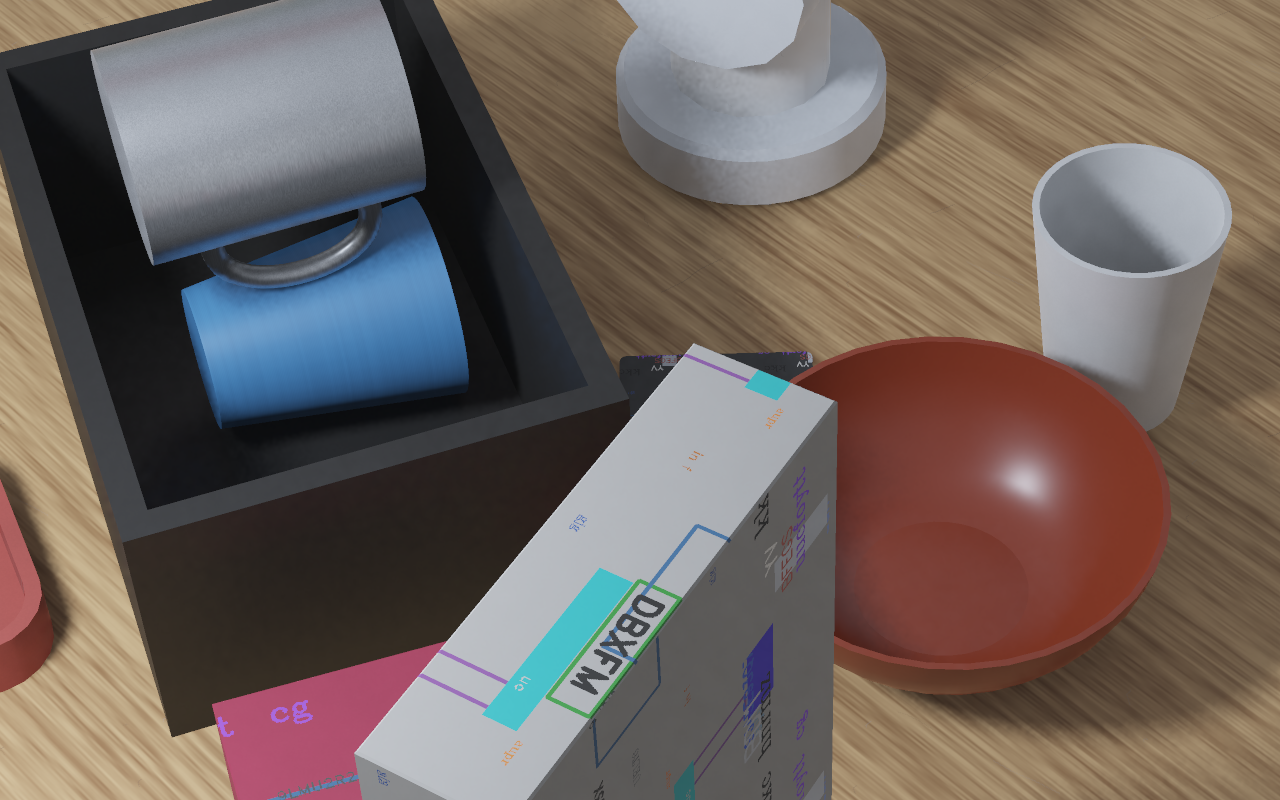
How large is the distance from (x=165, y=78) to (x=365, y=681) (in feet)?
0.814

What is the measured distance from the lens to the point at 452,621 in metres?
1.193

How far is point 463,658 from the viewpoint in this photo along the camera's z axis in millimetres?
839

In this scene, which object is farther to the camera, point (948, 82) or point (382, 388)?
point (948, 82)

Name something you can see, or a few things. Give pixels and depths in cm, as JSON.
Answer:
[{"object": "bowl", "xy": [982, 513], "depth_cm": 124.1}, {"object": "mug", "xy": [262, 131], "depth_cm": 114.7}]

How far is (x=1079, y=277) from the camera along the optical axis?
1.201 m

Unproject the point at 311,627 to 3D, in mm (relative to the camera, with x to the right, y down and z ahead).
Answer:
(-130, 90, 1166)

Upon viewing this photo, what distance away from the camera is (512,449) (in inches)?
44.65

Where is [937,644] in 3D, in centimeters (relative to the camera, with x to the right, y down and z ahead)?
(12.1, 9.9, 119.6)

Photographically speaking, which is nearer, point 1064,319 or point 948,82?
point 1064,319

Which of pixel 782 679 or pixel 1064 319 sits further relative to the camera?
pixel 1064 319

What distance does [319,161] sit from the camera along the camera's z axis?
1.157 metres

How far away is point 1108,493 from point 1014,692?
9.4cm

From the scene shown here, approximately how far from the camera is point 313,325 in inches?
48.67

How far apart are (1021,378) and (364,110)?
29.7 cm

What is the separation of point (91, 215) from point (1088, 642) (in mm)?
515

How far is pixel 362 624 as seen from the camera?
117.5 cm

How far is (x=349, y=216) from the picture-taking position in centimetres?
138.6
